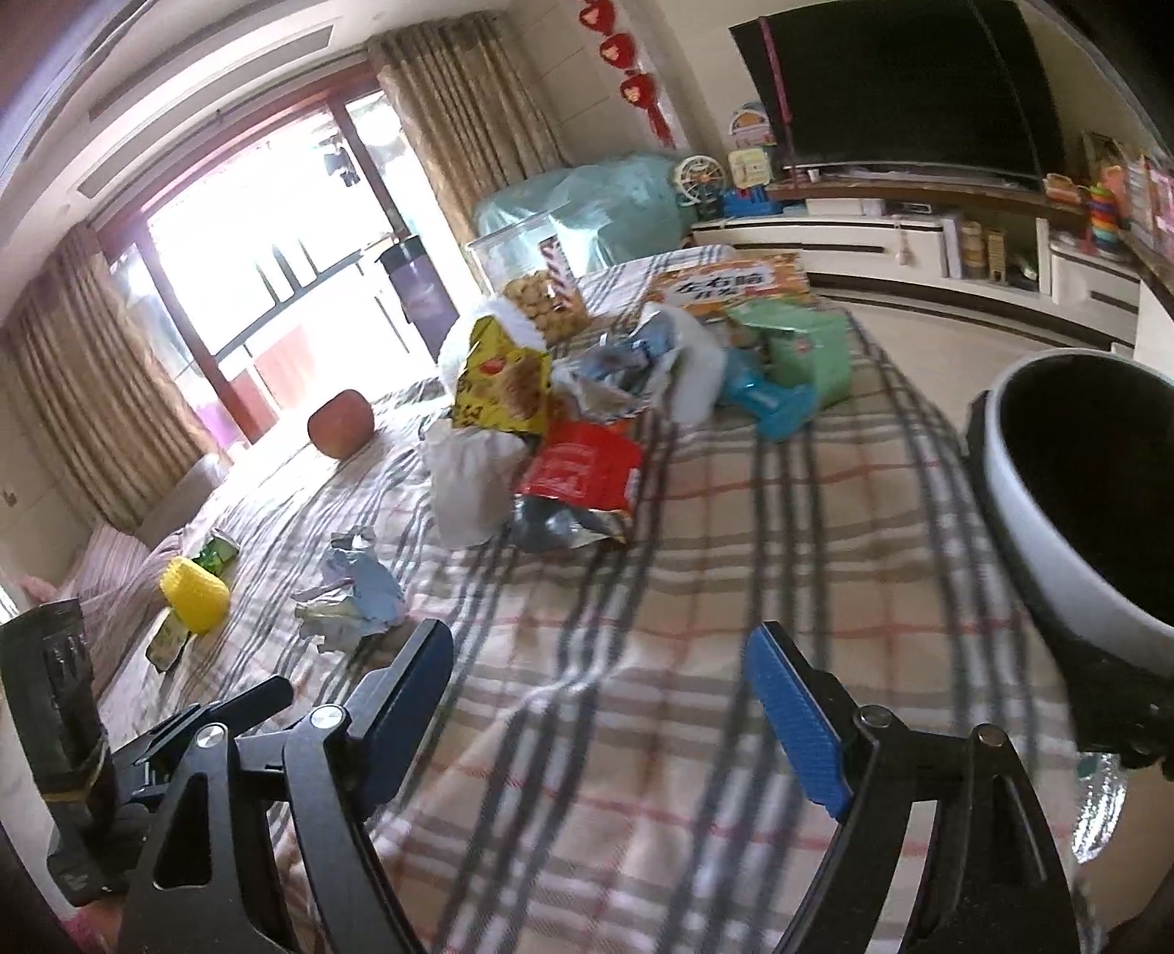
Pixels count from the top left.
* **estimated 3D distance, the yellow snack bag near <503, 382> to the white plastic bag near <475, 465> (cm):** 5
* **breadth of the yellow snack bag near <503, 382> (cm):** 5
